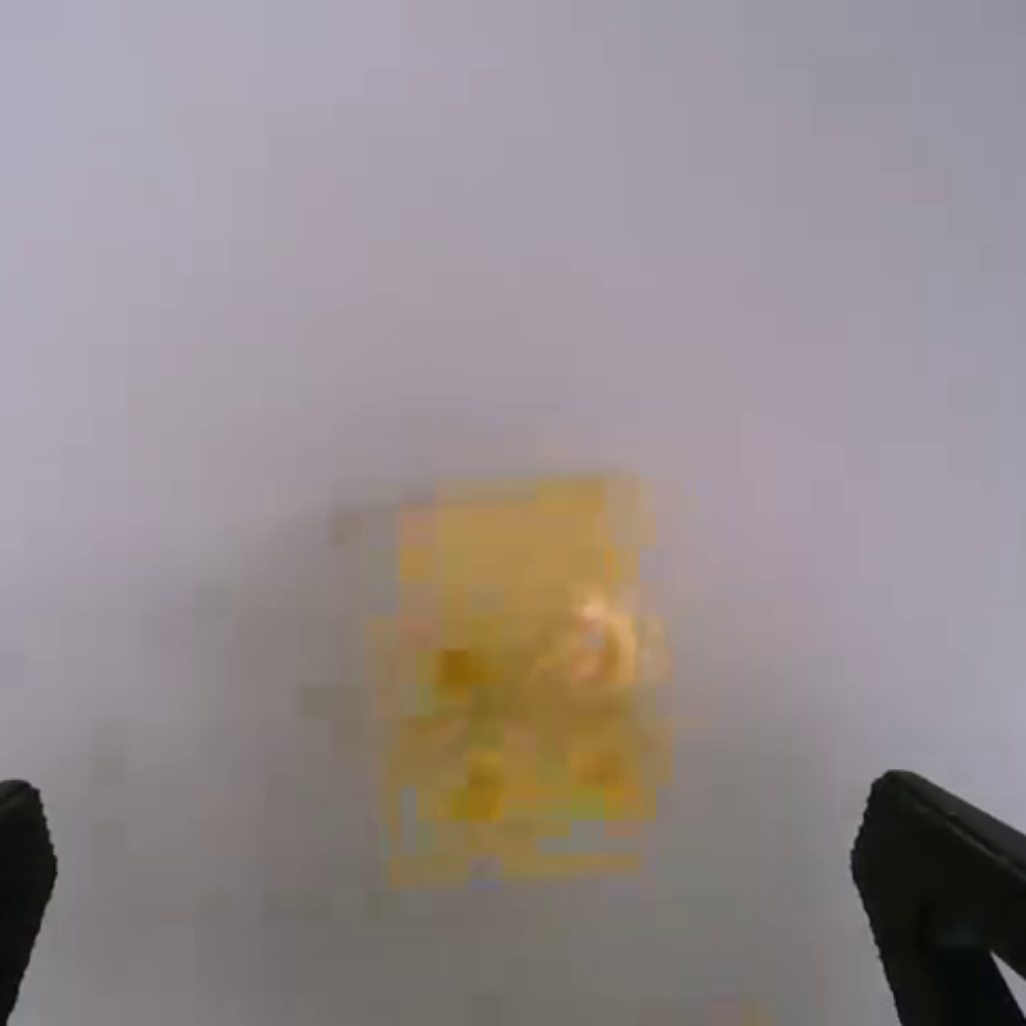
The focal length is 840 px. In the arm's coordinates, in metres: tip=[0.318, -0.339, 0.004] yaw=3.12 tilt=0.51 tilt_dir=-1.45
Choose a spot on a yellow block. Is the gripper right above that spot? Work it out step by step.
Yellow block: pixel (531, 565)
Going straight down, the gripper lands at: (473, 756)
Gap right in the picture ~ 0.009 m
Gap up in the picture ~ 0.029 m
Picture right, in the arm's axes = (cos(yaw), sin(yaw)) = (cos(3.12), sin(3.12)) = (-1.000, 0.022)
Picture up, in the arm's axes = (-sin(yaw), cos(yaw)) = (-0.022, -1.000)
Move = gap right * picture right + gap up * picture up = 0.009 * (-1.000, 0.022) + 0.029 * (-0.022, -1.000) = (-0.010, -0.029) m
Target = tip + move = (0.318, -0.339) + (-0.010, -0.029) = (0.308, -0.368) m
Distance to move = sqrt((-0.010)**2 + (-0.029)**2) = 0.031 m
Lined up (within 0.02 m)? 0.031 >= 0.02, so no
